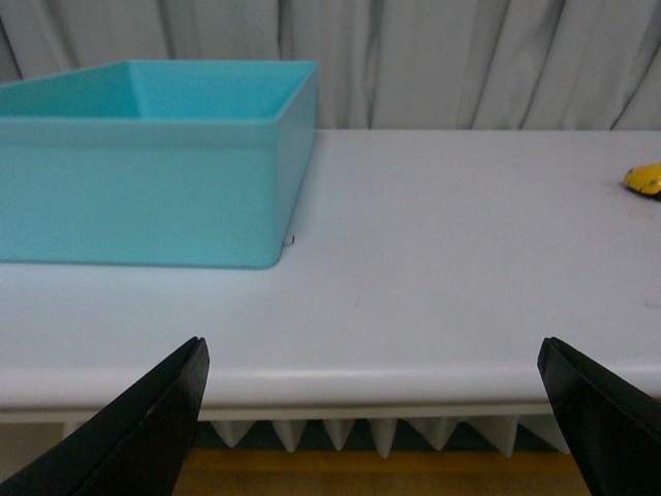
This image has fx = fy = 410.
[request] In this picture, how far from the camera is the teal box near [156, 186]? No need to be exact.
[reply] 282 millimetres
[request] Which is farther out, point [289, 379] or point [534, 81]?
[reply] point [534, 81]
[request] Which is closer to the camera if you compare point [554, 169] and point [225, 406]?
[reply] point [225, 406]
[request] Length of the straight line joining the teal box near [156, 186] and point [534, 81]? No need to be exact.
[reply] 555 millimetres
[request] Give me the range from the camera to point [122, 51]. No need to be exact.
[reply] 564 millimetres
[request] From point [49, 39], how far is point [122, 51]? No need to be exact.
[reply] 89 millimetres
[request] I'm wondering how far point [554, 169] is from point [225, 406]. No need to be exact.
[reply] 483 millimetres
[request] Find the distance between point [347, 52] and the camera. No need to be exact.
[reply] 565 millimetres
